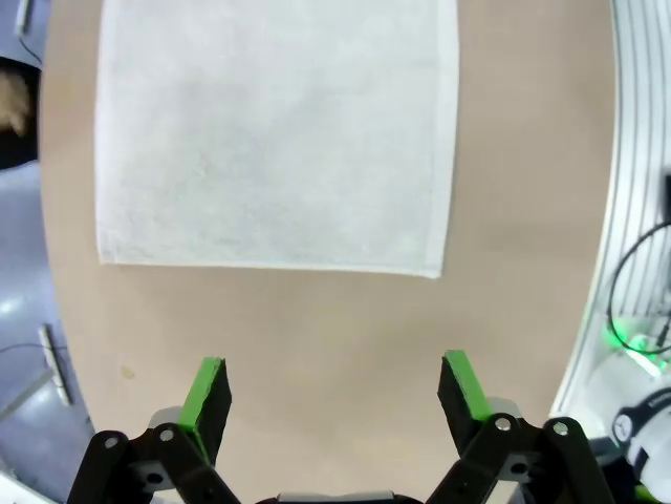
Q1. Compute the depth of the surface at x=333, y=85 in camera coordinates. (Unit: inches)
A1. Close to 11.4 inches.

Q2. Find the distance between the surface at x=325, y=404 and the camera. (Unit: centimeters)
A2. About 37.7 centimeters.

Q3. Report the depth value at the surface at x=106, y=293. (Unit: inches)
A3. Approximately 14.6 inches.

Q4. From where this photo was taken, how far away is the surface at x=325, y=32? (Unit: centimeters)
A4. It's 27.6 centimeters away.

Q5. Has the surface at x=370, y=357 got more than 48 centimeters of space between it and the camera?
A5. no

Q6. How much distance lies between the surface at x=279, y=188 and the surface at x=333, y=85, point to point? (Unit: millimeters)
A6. ~98 millimeters

